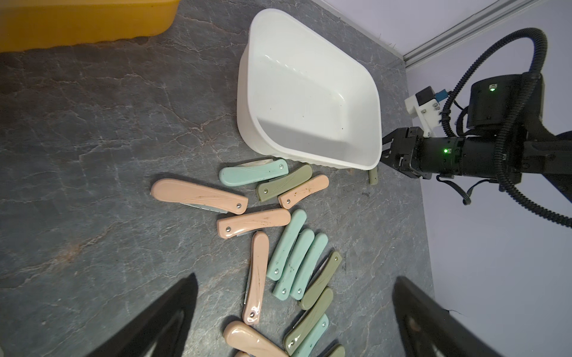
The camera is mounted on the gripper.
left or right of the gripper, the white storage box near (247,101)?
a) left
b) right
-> a
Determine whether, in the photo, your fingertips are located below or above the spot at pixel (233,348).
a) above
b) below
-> a
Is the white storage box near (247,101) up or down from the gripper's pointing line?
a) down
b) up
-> b
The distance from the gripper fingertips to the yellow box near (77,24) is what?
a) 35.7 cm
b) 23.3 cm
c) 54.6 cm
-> b
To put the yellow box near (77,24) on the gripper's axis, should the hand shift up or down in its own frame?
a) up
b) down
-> a
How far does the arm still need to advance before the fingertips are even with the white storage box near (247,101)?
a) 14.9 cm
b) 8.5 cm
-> a
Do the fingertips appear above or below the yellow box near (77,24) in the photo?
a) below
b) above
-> a
